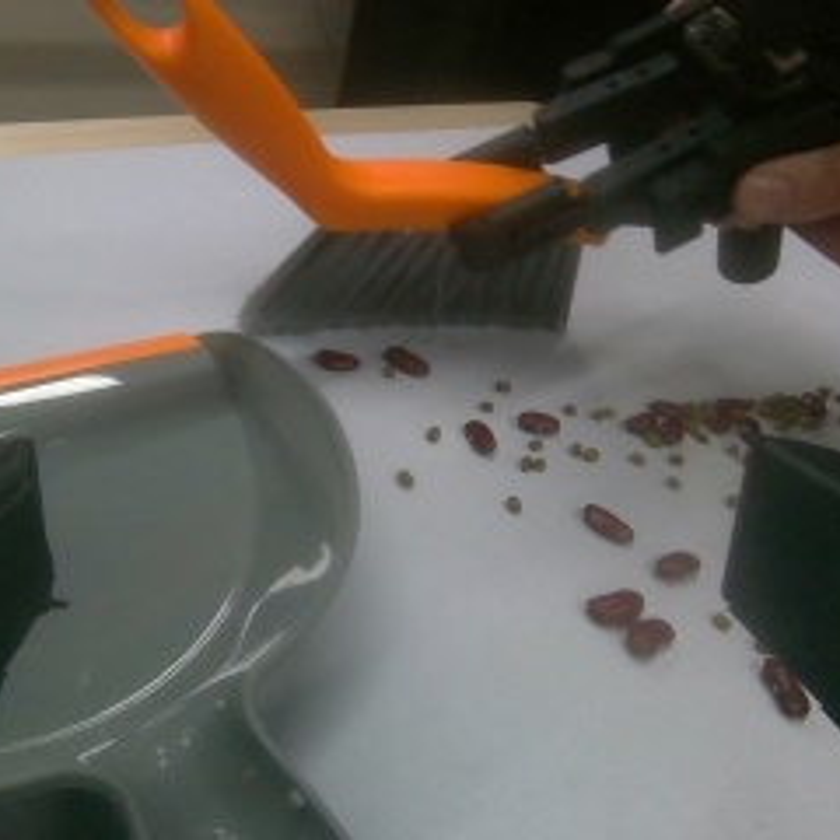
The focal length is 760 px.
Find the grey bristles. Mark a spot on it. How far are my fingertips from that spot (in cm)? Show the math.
Where the fingertips would meet: at (376, 470), depth ~ 11.4 cm
Grey bristles: at (411, 278), depth ~ 29.2 cm
Ahead = object depth - fingertip depth = 29.2 - 11.4 = 17.8 cm
Right of the fingertips ~ 2.8 cm
Down from the fingertips ~ -6.2 cm
Total distance = sqrt(ahead**2 + right**2 + down**2) = sqrt(17.8**2 + 2.8**2 + (-6.2)**2) = 19.1 cm
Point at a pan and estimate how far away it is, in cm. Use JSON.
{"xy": [96, 526], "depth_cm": 20.1}
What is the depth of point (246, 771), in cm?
12.5
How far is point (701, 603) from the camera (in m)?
0.219
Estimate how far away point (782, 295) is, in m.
0.408
